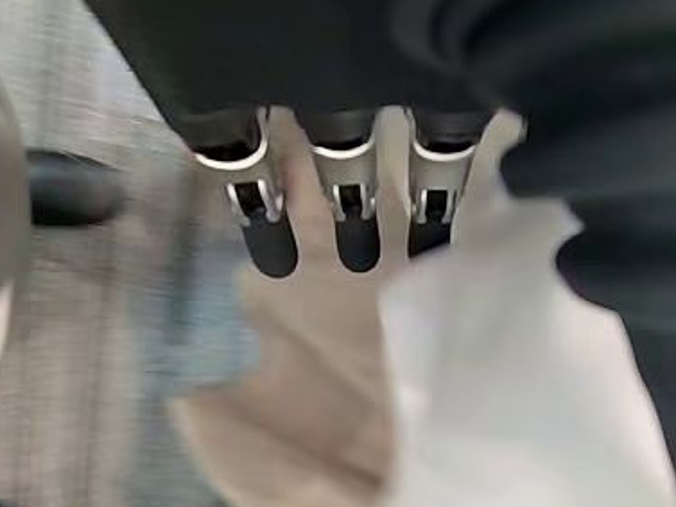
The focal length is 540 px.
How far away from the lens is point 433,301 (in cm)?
15.2

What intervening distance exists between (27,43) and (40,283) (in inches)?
8.66

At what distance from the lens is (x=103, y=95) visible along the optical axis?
0.567 meters

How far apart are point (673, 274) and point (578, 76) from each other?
24 millimetres

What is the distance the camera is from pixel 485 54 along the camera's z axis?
0.065 meters

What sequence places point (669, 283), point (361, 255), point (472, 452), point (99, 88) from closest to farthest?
point (669, 283) < point (472, 452) < point (361, 255) < point (99, 88)

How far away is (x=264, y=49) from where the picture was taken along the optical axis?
8.1 centimetres

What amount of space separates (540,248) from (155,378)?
0.546 metres

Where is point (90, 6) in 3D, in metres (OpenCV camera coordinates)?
(-0.032, -0.032, 0.079)

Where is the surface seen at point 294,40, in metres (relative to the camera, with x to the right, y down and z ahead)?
(-0.005, -0.028, 0.078)

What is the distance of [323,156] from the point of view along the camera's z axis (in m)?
0.142

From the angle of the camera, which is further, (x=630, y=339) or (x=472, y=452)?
(x=472, y=452)

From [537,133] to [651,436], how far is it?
0.317ft

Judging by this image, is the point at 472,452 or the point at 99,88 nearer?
the point at 472,452

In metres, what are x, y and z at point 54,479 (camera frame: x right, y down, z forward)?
(-0.299, 0.241, 0.586)

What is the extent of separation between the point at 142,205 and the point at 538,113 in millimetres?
571

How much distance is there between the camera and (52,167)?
0.548m

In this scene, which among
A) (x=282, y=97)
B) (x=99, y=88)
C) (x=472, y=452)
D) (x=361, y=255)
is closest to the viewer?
(x=282, y=97)

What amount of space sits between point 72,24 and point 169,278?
0.251 meters

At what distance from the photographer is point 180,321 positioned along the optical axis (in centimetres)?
60.6

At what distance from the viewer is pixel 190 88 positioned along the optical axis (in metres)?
0.092

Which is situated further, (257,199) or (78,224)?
(78,224)

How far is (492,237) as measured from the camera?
0.146 meters
